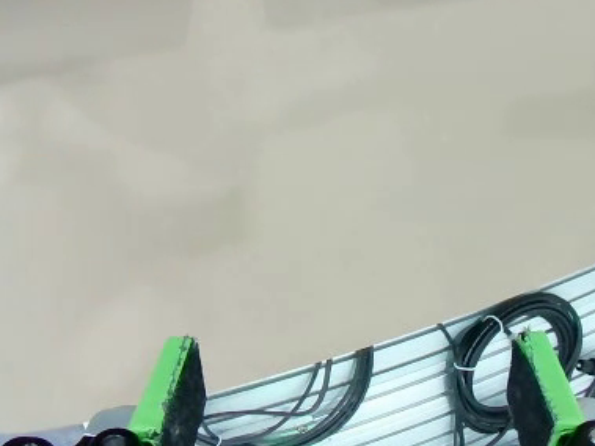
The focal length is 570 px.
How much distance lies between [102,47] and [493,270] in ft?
1.071

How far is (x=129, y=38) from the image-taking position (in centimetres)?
33.3

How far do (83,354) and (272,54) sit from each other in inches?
9.66

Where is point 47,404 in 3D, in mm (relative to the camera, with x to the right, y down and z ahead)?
(-189, 137, 386)

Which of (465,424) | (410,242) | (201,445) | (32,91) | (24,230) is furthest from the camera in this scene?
(465,424)

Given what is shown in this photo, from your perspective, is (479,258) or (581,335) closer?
(479,258)

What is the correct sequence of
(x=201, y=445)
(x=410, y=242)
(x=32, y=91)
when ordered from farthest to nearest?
(x=201, y=445)
(x=410, y=242)
(x=32, y=91)

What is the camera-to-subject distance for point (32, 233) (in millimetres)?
353

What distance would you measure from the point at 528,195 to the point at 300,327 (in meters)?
0.200

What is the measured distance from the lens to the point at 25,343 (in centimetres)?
37.1

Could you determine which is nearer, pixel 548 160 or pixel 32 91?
pixel 32 91

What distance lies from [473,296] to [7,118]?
361mm

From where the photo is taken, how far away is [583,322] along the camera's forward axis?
64.4 cm

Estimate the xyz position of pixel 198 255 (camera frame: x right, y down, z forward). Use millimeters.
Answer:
(-67, 22, 378)

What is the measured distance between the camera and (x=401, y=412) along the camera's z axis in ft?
2.022

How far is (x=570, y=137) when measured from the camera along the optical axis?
40.8cm

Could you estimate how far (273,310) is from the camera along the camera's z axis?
399 mm

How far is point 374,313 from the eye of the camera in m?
0.414

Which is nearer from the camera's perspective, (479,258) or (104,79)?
(104,79)

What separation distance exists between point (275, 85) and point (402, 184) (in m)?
0.113

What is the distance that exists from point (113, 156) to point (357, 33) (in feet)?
0.582

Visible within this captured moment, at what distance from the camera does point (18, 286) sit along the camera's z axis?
360 millimetres

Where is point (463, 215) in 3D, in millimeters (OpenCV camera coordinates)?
(123, -5, 407)
